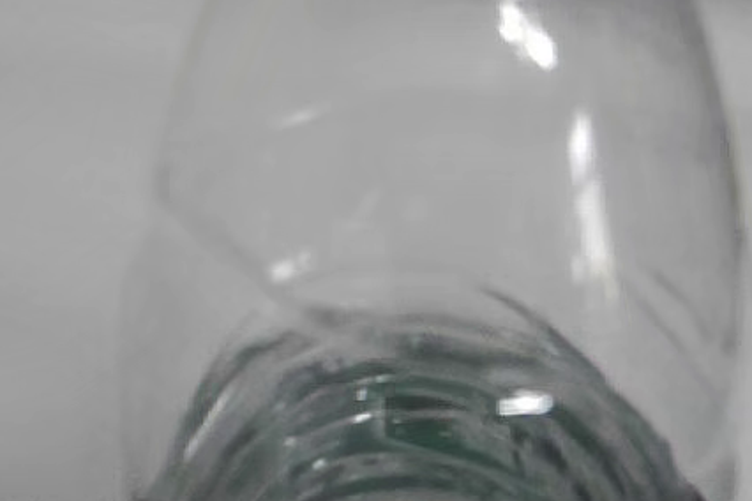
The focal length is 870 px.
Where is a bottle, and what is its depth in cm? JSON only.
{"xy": [433, 320], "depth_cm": 27.6}
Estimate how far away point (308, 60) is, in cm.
42.5
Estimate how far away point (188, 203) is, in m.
0.327
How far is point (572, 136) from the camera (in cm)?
38.5
